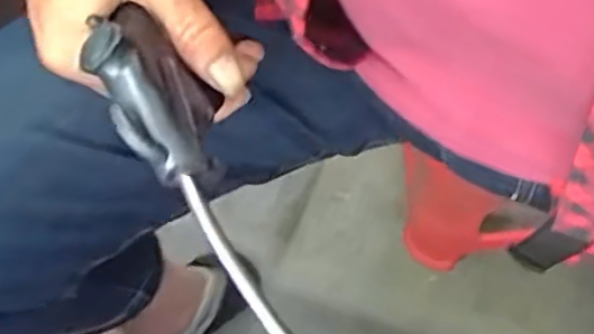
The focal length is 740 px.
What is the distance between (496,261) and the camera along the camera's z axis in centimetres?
80.5

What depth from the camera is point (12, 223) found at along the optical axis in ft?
1.303

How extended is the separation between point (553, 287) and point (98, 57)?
2.119 ft

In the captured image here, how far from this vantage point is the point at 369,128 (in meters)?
0.456

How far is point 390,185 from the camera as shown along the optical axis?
0.830 meters

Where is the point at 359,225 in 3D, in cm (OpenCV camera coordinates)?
(7.1, 6.5, 81.6)

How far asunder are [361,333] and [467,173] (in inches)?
17.08

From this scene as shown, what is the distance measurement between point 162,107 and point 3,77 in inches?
6.11

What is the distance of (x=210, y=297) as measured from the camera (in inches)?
30.19

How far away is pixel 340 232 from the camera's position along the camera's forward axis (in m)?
0.813

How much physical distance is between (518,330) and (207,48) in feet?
1.958

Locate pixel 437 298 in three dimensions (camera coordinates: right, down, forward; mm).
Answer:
(153, 145, 796)

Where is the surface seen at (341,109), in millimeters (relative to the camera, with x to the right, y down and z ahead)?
(28, -35, 452)

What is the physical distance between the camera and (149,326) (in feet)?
2.414

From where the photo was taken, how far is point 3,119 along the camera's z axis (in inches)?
15.12

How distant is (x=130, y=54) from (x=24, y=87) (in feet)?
0.446

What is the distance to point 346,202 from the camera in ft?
2.704

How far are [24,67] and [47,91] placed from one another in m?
0.017
